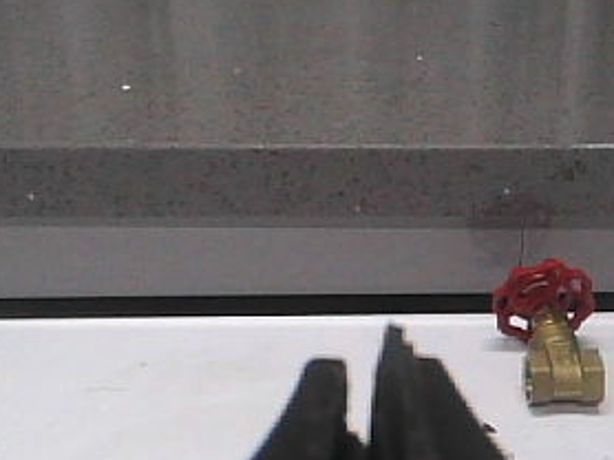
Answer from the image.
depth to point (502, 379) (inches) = 20.5
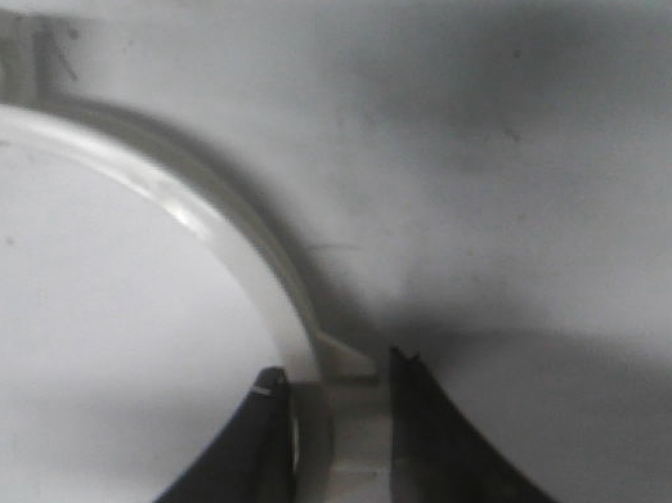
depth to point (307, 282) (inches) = 5.1
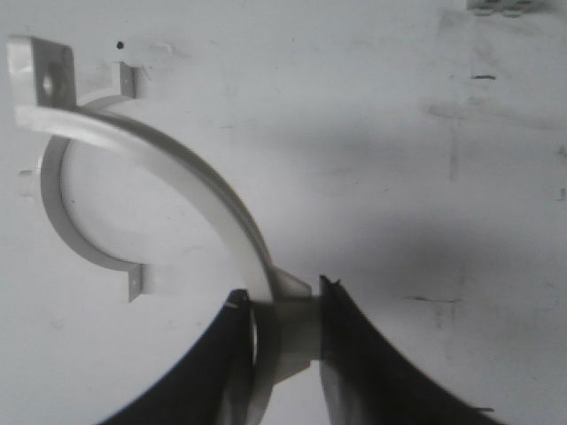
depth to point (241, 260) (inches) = 4.3
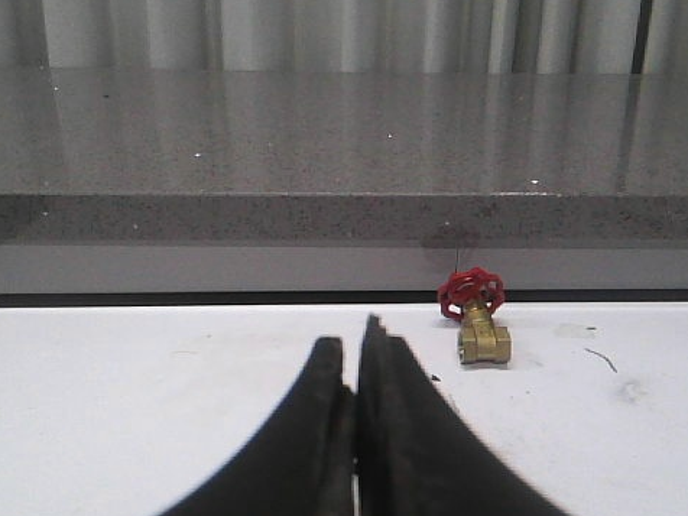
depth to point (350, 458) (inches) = 3.8
